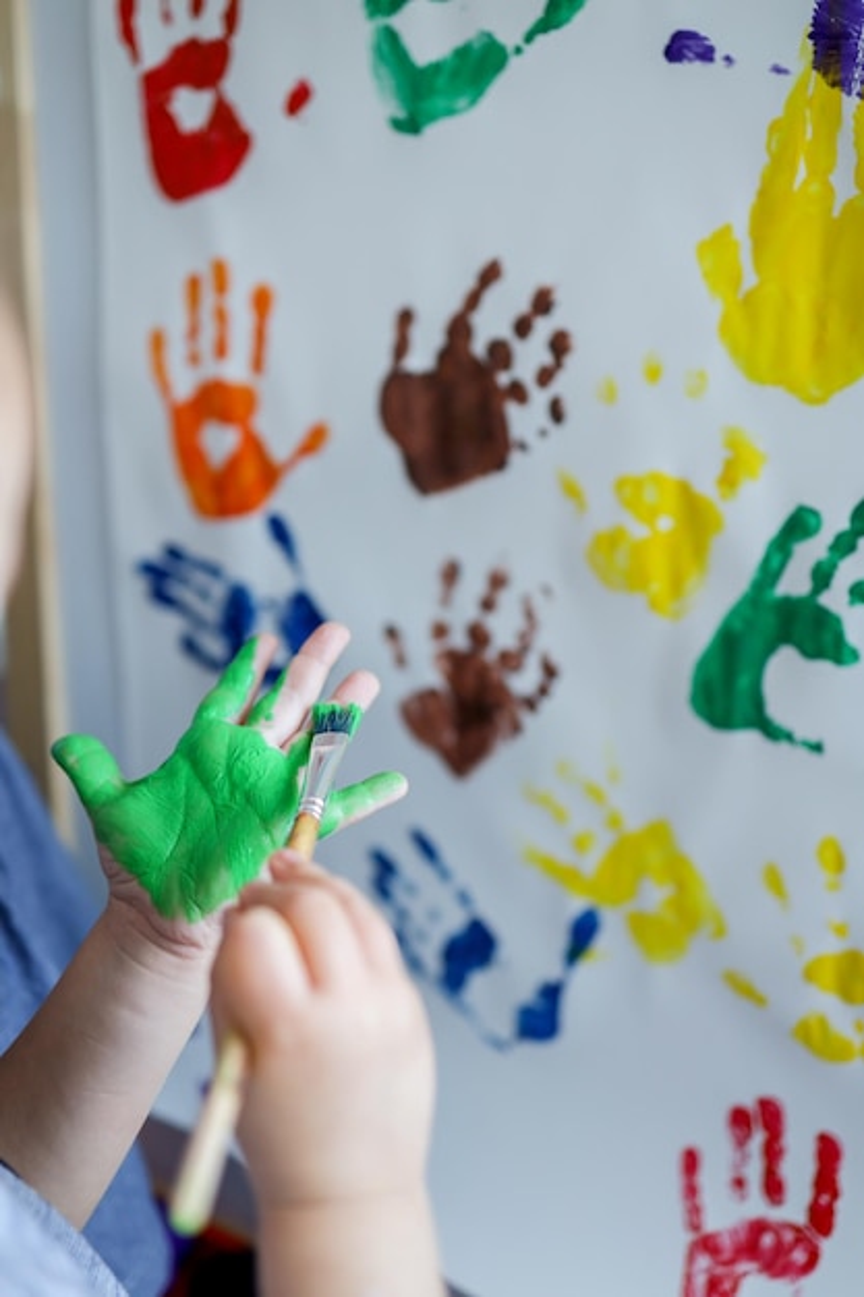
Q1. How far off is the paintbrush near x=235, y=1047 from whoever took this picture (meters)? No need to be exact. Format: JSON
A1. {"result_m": 0.63}

